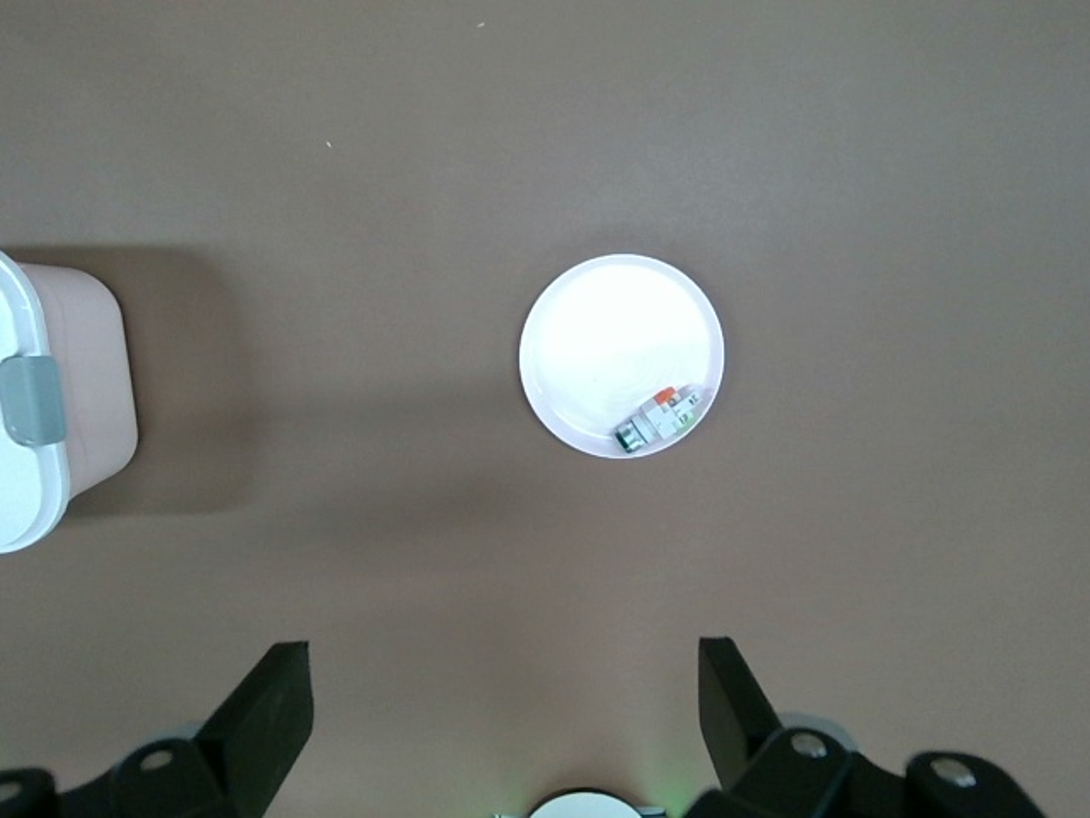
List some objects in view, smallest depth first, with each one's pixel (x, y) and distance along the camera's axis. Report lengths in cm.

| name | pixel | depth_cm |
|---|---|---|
| white plastic container | [68, 425] | 50.6 |
| white round object | [610, 333] | 60.4 |

